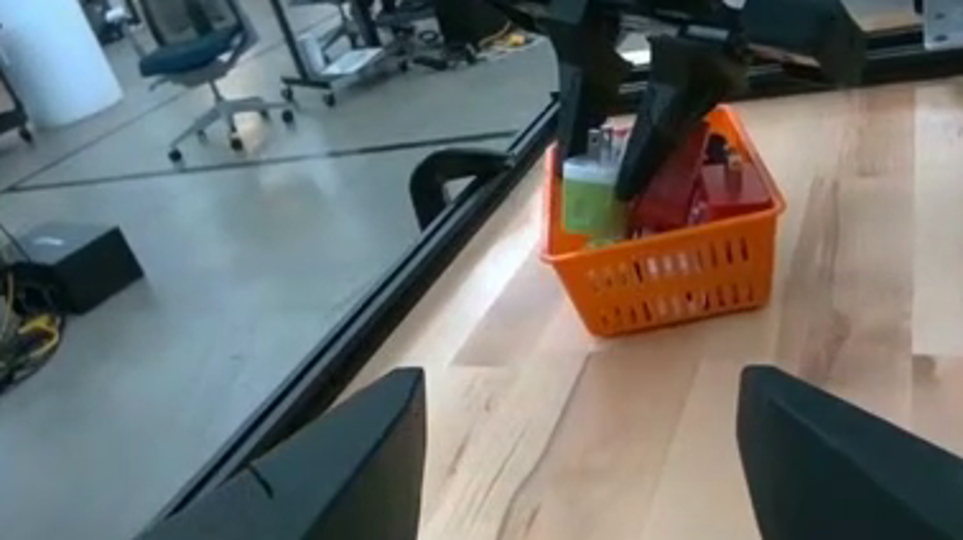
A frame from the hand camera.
(1) Camera view: the orange basket at pixel (689, 273) left or right of the gripper?
Solution: right
(2) How far must the jaws travel forward to reach the level of the orange basket at pixel (689, 273) (cm)? No need to be exact. Leave out the unit.
Solution: 26
